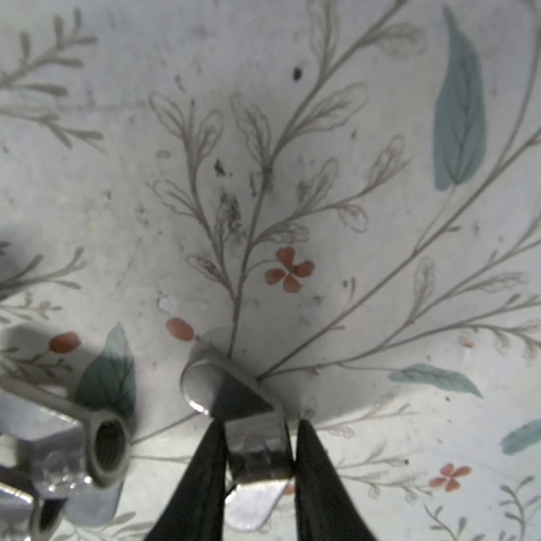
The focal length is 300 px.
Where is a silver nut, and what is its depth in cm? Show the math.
Pixel: (76, 438)
Edge pixels: (31, 478), (59, 397)
Span in the image = √((59 − 31)² + (478 − 397)²) = 86 px
True span ≈ 2.0 cm
Distance = focal length × true span ÷ span in the image = 300 × 2.0 ÷ 86 = 7.0 cm
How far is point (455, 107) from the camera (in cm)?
6.9
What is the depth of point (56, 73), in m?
0.060
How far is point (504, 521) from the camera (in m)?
0.126
